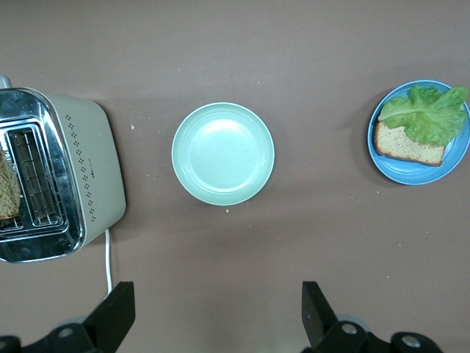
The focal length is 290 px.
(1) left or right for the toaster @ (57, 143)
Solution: left
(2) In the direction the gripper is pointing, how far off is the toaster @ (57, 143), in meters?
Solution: about 0.234 meters
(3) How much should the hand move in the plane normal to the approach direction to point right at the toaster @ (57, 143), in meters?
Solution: left by 0.238 meters, up by 0.092 meters
